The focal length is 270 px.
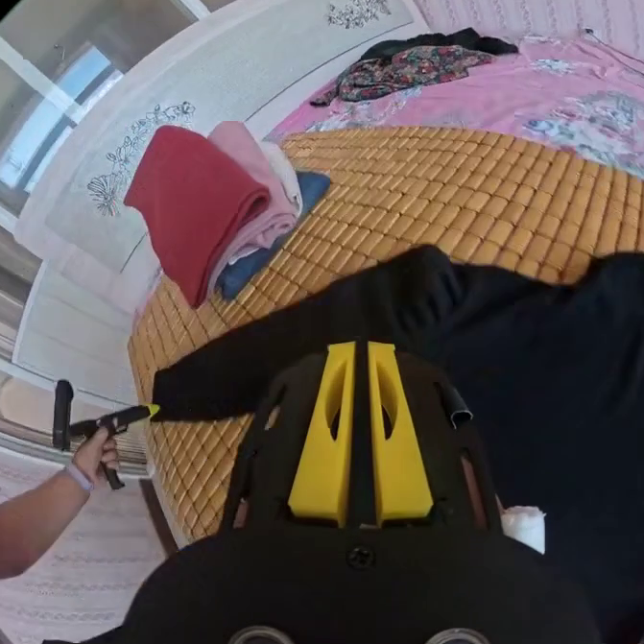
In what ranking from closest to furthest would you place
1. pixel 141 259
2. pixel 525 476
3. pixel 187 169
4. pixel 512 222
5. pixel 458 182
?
pixel 525 476, pixel 512 222, pixel 458 182, pixel 187 169, pixel 141 259

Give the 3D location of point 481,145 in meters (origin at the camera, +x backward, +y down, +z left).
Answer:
(-0.298, -0.263, -0.217)

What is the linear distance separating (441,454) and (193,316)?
501 millimetres

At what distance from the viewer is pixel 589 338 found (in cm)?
13.9

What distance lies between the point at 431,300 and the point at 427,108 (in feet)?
1.546

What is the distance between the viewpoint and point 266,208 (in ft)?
1.127

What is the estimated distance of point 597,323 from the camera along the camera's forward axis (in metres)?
0.137

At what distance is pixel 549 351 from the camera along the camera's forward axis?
0.155 m

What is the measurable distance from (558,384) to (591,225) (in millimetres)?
184

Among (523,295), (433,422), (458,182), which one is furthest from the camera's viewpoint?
(458,182)

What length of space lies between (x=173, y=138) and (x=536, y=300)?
0.549m

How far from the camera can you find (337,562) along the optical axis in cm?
3.9

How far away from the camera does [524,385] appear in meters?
0.157

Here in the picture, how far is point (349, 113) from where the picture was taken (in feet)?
1.853

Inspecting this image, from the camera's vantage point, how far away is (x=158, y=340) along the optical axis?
536 mm

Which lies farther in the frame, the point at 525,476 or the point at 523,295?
the point at 523,295

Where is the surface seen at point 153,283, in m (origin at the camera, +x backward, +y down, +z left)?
(-0.727, -0.120, 0.507)

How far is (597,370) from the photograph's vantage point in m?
0.131

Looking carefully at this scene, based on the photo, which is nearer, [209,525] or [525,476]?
[525,476]

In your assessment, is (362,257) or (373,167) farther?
(373,167)

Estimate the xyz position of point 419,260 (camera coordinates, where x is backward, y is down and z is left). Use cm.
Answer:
(-23.1, -5.7, -8.8)

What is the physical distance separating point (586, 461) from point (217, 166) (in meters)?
0.523

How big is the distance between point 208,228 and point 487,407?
1.272 ft
